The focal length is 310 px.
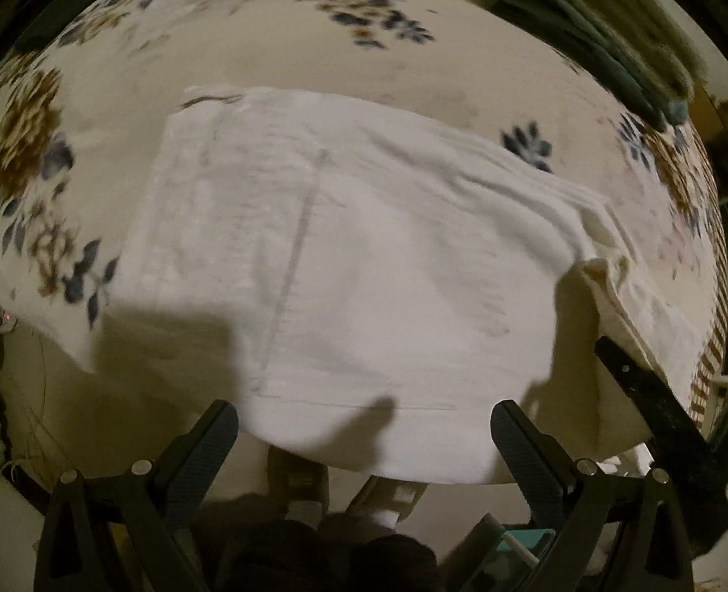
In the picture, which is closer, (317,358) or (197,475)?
(197,475)

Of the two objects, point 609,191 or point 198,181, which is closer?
point 198,181

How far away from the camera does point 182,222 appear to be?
123 mm

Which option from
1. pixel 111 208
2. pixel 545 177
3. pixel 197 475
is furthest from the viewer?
pixel 545 177

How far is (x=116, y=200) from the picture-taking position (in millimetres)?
118

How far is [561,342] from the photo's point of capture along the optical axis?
0.520 feet

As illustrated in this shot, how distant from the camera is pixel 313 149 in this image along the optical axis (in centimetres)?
13.4

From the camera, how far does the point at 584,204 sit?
16.1 cm

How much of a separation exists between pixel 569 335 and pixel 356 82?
0.196m

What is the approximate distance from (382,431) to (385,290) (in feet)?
0.214

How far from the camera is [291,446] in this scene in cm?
12.6

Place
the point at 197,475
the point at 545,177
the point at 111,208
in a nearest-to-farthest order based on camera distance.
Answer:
the point at 197,475, the point at 111,208, the point at 545,177

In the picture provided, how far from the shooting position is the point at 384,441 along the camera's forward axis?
0.132 meters

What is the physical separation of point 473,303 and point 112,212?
0.633ft

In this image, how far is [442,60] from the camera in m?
0.150

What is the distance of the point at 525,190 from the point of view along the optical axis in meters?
0.149

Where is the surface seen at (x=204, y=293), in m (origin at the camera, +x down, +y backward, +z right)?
(-0.002, -0.124, -0.071)

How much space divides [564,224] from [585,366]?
0.095 meters

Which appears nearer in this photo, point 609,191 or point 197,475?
point 197,475

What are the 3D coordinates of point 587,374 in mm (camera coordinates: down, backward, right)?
(51, -164, 153)

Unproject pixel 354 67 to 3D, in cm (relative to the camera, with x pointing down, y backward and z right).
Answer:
(-13.3, -14.2, -0.5)

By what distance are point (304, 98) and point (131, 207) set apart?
104 mm

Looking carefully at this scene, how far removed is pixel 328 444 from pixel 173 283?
10.3 cm
